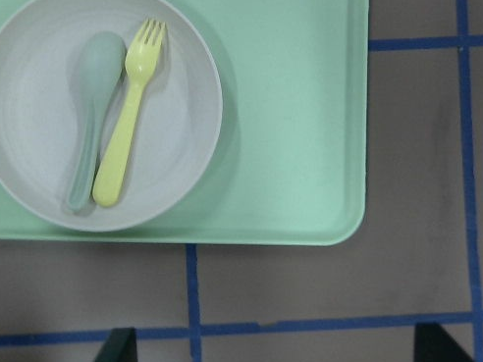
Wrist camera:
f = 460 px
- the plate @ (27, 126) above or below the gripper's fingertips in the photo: above
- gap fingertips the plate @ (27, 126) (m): 0.31
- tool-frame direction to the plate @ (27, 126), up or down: up
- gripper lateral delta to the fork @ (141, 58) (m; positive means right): -0.09
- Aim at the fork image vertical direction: up
